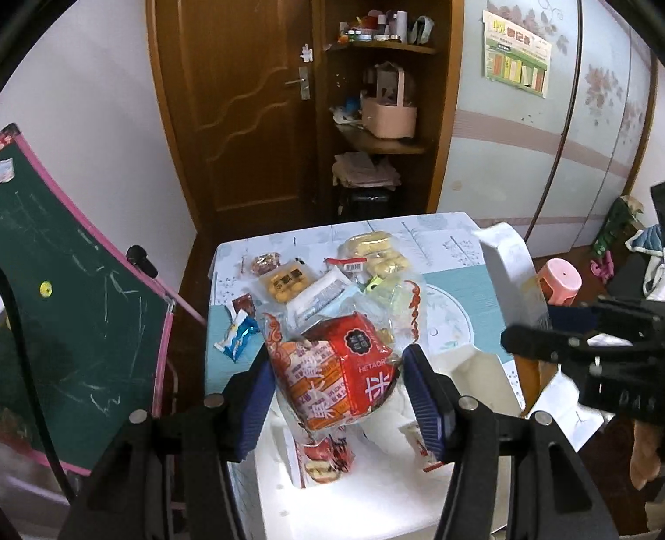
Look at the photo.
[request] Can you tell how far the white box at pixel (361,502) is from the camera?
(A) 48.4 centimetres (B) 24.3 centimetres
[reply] B
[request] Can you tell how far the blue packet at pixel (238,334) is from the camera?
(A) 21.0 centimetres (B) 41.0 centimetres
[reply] B
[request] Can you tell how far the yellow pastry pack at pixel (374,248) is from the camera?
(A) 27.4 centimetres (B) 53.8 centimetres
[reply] B
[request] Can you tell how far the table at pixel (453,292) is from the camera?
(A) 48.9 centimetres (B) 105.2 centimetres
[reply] A
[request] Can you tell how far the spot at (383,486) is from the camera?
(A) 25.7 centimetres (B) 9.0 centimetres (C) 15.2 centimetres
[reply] A
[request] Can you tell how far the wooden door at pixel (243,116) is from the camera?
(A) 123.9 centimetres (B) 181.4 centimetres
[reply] A
